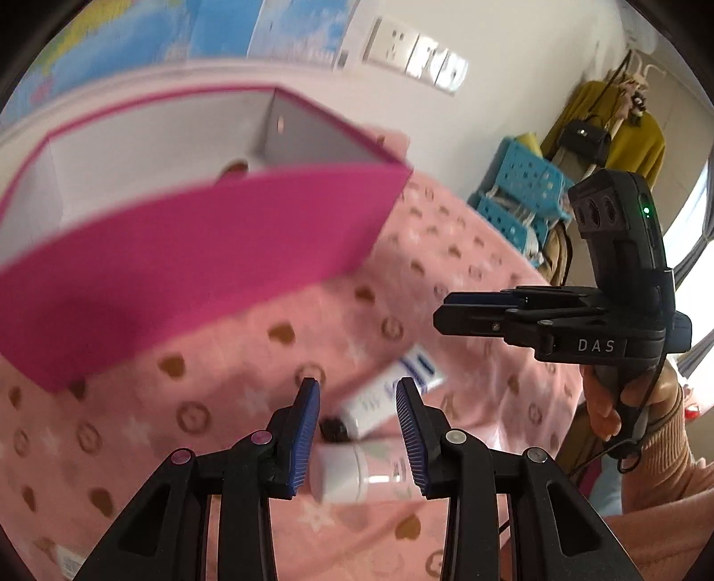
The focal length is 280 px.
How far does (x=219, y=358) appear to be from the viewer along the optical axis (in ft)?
0.513

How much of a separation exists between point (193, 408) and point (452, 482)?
0.469ft

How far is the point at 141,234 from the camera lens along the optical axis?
0.089m

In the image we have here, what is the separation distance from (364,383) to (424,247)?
0.186 m

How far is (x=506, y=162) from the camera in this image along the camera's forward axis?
27.63 inches

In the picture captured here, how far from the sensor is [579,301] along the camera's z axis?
0.467ft

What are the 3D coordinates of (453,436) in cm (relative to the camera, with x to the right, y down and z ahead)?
(3.0, 4.4, 7.2)

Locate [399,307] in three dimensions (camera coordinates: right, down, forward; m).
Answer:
(0.036, 0.014, 0.233)

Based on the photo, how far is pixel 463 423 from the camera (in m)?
0.172

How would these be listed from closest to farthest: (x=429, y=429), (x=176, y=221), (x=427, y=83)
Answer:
(x=429, y=429), (x=176, y=221), (x=427, y=83)

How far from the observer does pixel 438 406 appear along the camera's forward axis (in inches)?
7.00

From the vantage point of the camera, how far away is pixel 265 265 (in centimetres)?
16.4

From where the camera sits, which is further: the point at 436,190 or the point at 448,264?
the point at 436,190

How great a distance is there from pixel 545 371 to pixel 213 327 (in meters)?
0.314

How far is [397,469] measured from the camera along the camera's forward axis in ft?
0.381

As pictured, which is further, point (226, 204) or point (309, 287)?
point (309, 287)

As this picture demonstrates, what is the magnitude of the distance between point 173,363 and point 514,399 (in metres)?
0.266

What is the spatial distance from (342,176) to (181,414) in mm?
164

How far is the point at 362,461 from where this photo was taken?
4.50 inches

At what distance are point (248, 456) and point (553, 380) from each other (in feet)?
0.981

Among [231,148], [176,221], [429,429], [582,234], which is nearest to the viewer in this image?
[429,429]

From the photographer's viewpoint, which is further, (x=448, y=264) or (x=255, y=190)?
(x=448, y=264)

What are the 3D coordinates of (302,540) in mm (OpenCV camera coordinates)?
(-29, 130, 98)
